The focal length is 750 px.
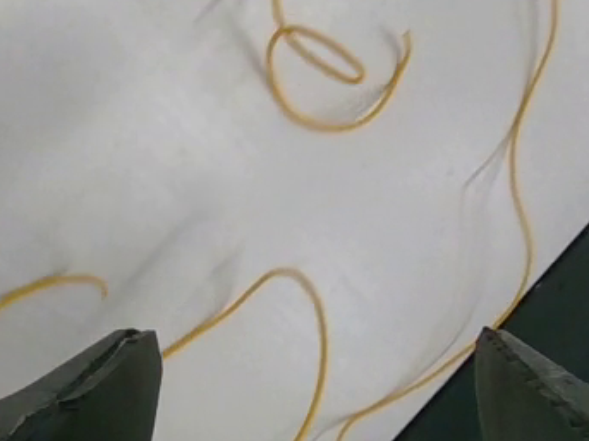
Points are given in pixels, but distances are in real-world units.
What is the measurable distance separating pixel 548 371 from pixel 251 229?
15.8cm

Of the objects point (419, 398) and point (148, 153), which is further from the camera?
point (419, 398)

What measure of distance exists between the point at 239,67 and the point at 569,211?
0.178 metres

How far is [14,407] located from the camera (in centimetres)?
10.0

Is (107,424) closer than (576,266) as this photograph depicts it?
Yes

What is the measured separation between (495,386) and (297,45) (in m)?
0.148

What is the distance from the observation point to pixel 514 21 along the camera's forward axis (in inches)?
11.26

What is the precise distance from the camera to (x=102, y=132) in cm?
22.6

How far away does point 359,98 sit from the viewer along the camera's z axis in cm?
26.4

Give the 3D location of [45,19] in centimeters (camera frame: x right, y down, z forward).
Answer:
(-6.8, -5.5, 20.9)

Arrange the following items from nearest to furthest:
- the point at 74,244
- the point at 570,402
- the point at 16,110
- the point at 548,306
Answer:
the point at 570,402, the point at 16,110, the point at 74,244, the point at 548,306

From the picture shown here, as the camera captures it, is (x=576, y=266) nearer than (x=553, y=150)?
No

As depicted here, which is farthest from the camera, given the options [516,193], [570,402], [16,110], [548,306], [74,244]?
[548,306]

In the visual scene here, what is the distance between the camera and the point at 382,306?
30.0 centimetres

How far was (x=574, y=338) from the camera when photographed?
0.369m

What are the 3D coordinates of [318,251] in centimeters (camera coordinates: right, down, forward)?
(0.9, 1.2, 27.7)

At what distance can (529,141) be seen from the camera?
31.0 centimetres

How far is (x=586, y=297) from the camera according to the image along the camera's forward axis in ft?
1.188

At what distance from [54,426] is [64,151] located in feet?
0.465

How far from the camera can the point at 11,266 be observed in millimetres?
226

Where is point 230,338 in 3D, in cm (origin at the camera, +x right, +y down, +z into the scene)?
(-2.3, 4.3, 27.1)

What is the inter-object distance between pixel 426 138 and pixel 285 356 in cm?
9.9

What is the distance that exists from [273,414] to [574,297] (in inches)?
6.47
